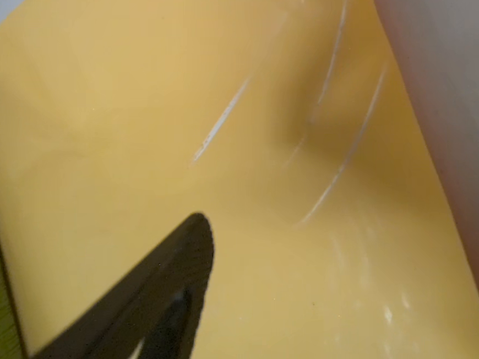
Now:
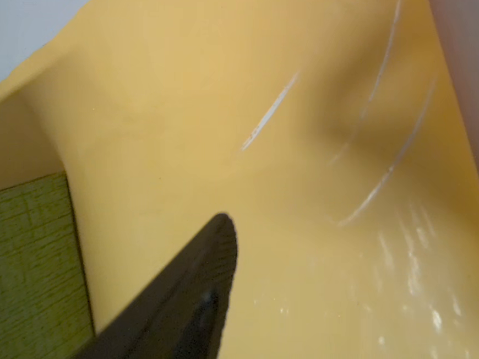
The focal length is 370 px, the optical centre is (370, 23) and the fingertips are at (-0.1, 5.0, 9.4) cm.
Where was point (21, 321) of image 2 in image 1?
out of view
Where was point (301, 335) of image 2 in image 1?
[259, 341]
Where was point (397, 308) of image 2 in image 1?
[350, 306]
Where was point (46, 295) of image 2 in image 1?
out of view
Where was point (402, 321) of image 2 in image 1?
[355, 317]
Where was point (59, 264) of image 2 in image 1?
out of view
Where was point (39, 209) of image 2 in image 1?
out of view
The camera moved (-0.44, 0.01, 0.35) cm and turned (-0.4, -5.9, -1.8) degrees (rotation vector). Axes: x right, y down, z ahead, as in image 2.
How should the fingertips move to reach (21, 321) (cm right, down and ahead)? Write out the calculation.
Same point in image 1: out of view, so can't triangulate
Estimated depth ≈ 16.6 cm
Right of the camera ≈ -15.8 cm
Down from the camera ≈ 12.6 cm
From the fingertips = (right, down, depth) − fingertips = (-15.8, 12.6, 16.6) − (-0.1, 5.0, 9.4) = (-15.7, 7.6, 7.2) cm
Would closing now pinch that exact spot? no
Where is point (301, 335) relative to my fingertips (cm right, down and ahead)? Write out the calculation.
Same point in image 1: (259, 341)
Lens distortion: small
Corrected for the turn = (259, 341) rotated by (0.4, 5.9, 1.8) degrees = (290, 325)
Disparity in x = 290 − 301 = -11 px
Pixels from centre = 290 − 370 = -80 px
Depth = (focal length × move right − pixels from centre × move ahead) / disparity = (370 × (-0.44) − (-80) × 0.35) / (-11) = (-162.8 − (-28)) / (-11) = -134.8 / (-11) = 12.3 cm
Right of the camera ≈ -2.3 cm
Down from the camera ≈ 9.8 cm
From the fingertips = (right, down, depth) − fingertips = (-2.3, 9.8, 12.3) − (-0.1, 5.0, 9.4) = (-2.2, 4.8, 2.9) cm
Would closing now pinch that exact spot? no
